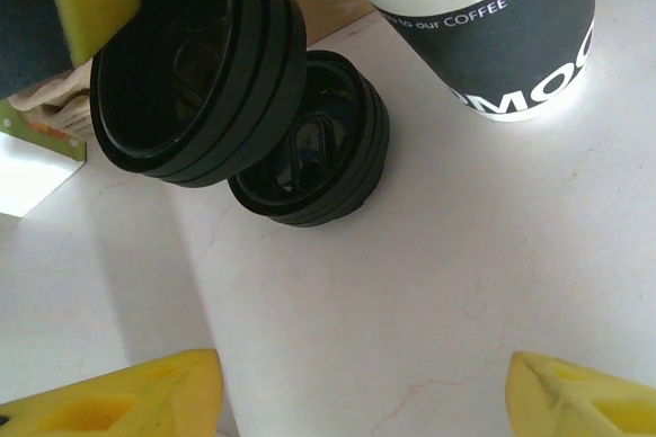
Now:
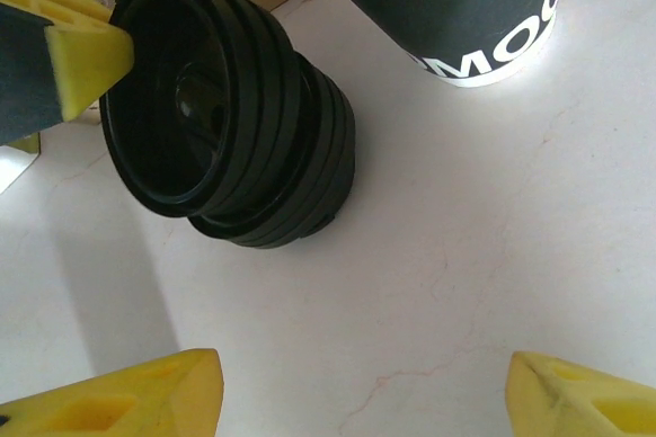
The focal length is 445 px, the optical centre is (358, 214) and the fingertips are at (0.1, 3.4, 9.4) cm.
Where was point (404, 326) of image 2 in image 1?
[437, 338]
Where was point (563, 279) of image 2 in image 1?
[588, 302]
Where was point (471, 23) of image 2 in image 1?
[515, 67]
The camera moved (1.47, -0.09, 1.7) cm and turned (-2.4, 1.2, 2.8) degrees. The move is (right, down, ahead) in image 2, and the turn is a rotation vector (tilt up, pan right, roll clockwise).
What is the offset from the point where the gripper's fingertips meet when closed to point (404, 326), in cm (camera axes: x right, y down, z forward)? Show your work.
In image 1: (437, 338)
Lens distortion: small
Without the rotation = (437, 338) rotated by (2.4, -1.2, -2.8) degrees = (432, 314)
Shift in x = 432 - 404 = 28 px
Pixels from centre = 432 - 358 = 74 px
Depth = (focal length * move right - pixels from centre * move ahead) / shift = (445 * 1.47 - 74 * 1.7) / 28 = (654.15 - 125.8) / 28 = 528.35 / 28 = 18.9 cm
Right of the camera = (x - centre x) * depth / focal length = (404 - 358) * 18.9 / 445 = 2.0 cm
Down from the camera = (y - centre y) * depth / focal length = (326 - 214) * 18.9 / 445 = 4.8 cm
Offset = (right, down, depth) - fingertips = (2.0, 4.8, 18.9) - (0.1, 3.4, 9.4) = (1.9, 1.4, 9.5) cm
Is that point where the fingertips would close? no
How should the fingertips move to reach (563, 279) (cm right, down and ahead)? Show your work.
In image 1: (588, 302)
Lens distortion: small, but the shift is too small to rely on once the turn is undone
Depth by eye ≈ 15.8 cm
Right of the camera = (x - centre x) * depth / focal length = (563 - 358) * 15.8 / 445 = 7.3 cm
Down from the camera = (y - centre y) * depth / focal length = (279 - 214) * 15.8 / 445 = 2.3 cm
Offset = (right, down, depth) - fingertips = (7.3, 2.3, 15.8) - (0.1, 3.4, 9.4) = (7.2, -1.1, 6.4) cm
Is that point where the fingertips would close? no
